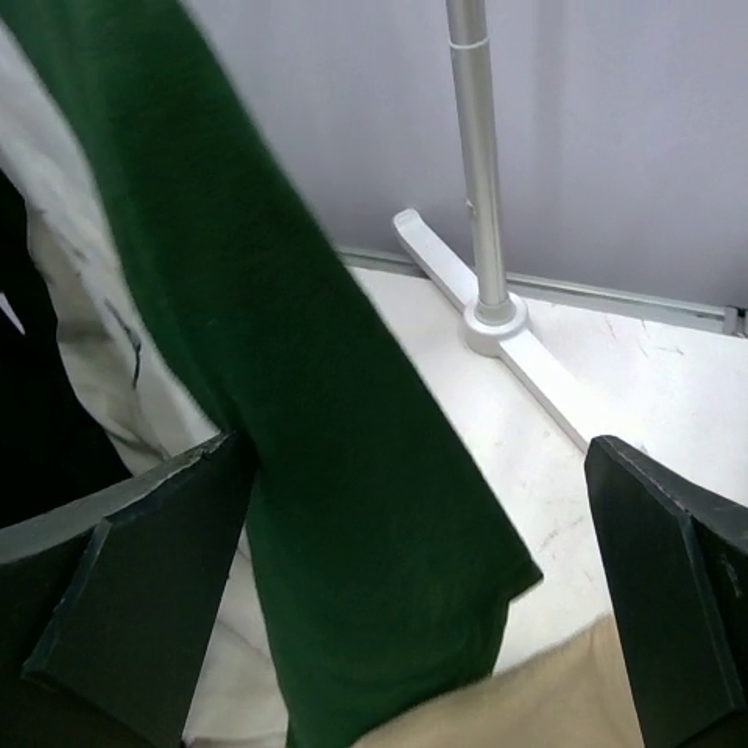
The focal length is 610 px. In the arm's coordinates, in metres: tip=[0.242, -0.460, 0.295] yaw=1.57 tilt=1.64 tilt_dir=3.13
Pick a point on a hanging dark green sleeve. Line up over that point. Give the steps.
Hanging dark green sleeve: at (343, 469)
Going straight down, the gripper lands at: (473, 739)
Error right in the picture ≈ -0.019 m
Error up in the picture ≈ -0.002 m
Picture right, in the arm's axes = (cos(yaw), sin(yaw)) = (cos(1.57), sin(1.57)) = (0.001, 1.000)
Picture up, in the arm's axes = (-sin(yaw), cos(yaw)) = (-1.000, 0.001)
Move = error right × picture right + error up × picture up = -0.019 × (0.001, 1.000) + (-0.002) × (-1.000, 0.001) = (0.002, -0.019) m
Goal = tip + move = (0.242, -0.460) + (0.002, -0.019) = (0.244, -0.479) m
Length of the move = √(0.002² + (-0.019)²) = 0.019 m
Lined up already (within 0.02 m)? 0.019 < 0.02, so yes
